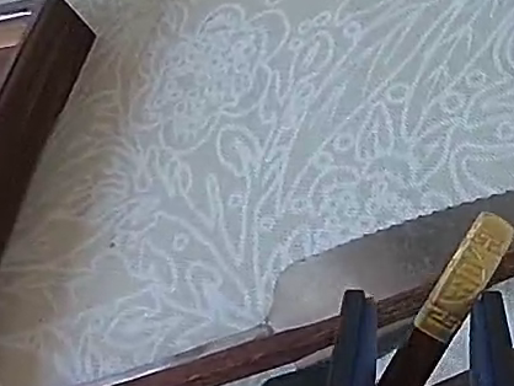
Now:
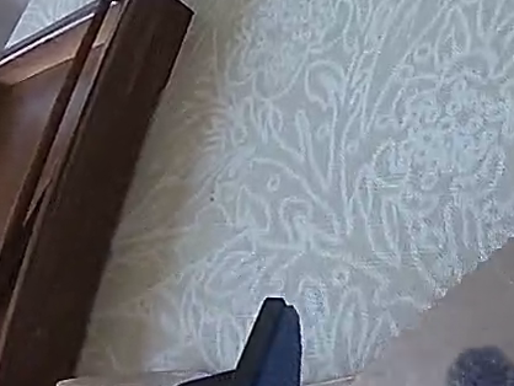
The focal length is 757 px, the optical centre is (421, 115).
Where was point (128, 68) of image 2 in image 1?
[30, 89]
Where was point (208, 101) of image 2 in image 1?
[109, 139]
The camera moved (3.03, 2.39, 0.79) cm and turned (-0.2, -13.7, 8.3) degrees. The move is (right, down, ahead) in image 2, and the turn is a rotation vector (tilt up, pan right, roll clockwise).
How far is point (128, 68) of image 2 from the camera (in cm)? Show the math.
Same point in image 1: (30, 89)
Lens distortion: too large to triangulate
Depth by eye ≈ 27.2 cm
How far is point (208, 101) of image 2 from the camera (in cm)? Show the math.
Same point in image 1: (109, 139)
Lens distortion: too large to triangulate
Depth by eye ≈ 26.0 cm
